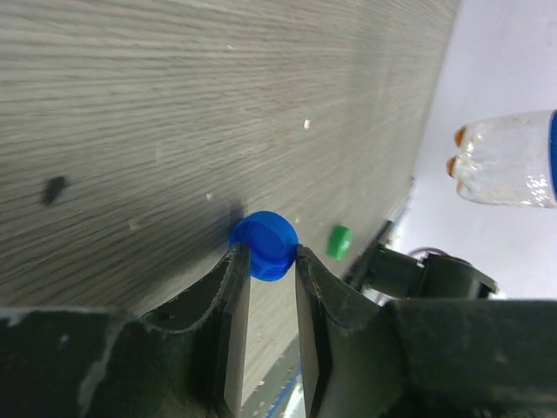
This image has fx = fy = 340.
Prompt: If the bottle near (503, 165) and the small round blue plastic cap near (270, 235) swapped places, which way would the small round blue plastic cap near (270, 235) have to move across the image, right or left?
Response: Right.

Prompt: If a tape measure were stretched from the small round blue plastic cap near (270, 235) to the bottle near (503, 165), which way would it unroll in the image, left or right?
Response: Right.

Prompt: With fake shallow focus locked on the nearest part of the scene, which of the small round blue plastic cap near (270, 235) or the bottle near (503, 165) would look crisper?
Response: The small round blue plastic cap.

